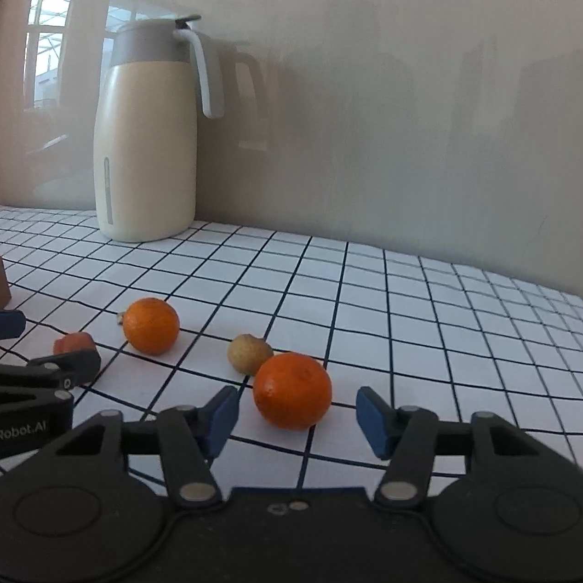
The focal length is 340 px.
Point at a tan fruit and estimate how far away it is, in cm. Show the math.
Location: (249, 353)
Endpoints: (234, 368), (262, 338)
Size in the image = sqrt((262 - 234)^2 + (368 - 338)^2) = 41 px
True size: about 2.6 cm
Distance = focal length * true size / size in the image = 340 * 2.6 / 41 = 21.6 cm
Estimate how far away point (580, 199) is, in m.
0.341
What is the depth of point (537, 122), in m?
0.310
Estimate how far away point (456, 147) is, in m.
0.358
